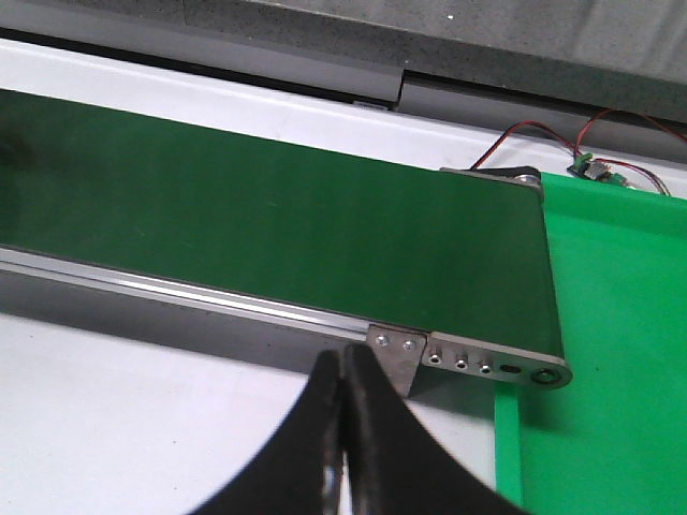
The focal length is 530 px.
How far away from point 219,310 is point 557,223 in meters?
0.316

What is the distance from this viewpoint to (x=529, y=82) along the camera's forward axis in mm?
512

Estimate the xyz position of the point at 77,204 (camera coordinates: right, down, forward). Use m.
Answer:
(-0.166, -0.026, 0.338)

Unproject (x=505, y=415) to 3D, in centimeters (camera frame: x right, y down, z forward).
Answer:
(9.7, 10.0, 31.2)

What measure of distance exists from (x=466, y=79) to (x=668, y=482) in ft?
1.227

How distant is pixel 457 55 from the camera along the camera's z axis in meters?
0.507

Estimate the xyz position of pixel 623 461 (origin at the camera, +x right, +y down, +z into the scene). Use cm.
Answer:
(17.3, 13.3, 32.6)

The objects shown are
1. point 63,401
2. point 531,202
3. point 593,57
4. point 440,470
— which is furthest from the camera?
point 593,57

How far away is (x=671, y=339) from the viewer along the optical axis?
395mm

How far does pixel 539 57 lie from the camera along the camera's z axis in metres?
0.494

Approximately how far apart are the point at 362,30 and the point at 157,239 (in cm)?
30.2

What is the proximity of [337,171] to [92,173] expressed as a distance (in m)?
0.168

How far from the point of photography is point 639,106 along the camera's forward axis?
0.508 meters

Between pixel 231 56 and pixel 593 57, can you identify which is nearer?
pixel 593 57

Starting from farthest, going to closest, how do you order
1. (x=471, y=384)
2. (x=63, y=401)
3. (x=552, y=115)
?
(x=552, y=115) > (x=471, y=384) > (x=63, y=401)

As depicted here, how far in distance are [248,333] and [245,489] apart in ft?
0.988

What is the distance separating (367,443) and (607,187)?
460mm

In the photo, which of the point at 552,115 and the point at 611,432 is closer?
the point at 611,432

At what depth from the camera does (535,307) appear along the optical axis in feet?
1.045

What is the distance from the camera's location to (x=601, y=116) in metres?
0.542

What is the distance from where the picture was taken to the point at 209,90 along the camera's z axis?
1.871ft

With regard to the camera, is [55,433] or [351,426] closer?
[351,426]

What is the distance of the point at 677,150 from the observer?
553 millimetres
